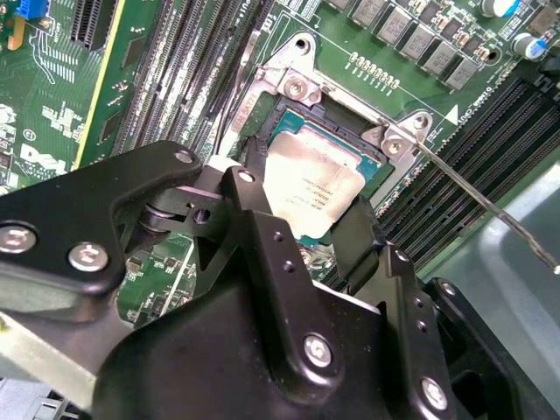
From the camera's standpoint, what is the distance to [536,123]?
0.445 feet

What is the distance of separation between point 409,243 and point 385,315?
0.284 feet

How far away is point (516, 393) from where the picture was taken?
0.085 m

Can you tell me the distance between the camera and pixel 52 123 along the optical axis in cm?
14.4

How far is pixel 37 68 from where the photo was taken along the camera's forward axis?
131 mm

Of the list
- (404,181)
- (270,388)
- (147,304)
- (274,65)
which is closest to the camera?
(270,388)

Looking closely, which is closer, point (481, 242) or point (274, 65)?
point (274, 65)

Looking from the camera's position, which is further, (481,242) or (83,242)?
(481,242)

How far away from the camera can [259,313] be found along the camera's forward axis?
7.2cm

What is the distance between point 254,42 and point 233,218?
6.7 centimetres

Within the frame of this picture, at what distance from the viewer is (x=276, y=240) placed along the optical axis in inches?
3.40

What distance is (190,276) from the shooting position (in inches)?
7.60

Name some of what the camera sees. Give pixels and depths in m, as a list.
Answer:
- open socket (294, 108): 0.135 m
- cpu (318, 178): 0.144 m

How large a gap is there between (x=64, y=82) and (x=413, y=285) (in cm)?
14.7

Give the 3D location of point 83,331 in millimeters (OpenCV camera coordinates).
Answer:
(-35, 22, 61)

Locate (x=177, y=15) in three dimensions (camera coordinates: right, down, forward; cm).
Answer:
(-3.5, -6.7, 11.9)

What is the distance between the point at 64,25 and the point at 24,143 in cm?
5.7

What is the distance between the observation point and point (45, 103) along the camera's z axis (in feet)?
0.456
